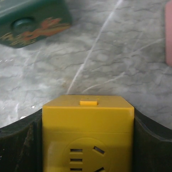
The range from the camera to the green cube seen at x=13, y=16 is nine centimetres.
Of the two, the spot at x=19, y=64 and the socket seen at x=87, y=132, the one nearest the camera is the socket seen at x=87, y=132.
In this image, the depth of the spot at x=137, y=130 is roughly nine centimetres.
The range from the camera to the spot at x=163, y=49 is fifteen centimetres.
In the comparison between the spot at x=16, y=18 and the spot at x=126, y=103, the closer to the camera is the spot at x=16, y=18.
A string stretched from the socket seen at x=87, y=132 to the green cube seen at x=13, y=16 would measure eight centimetres.
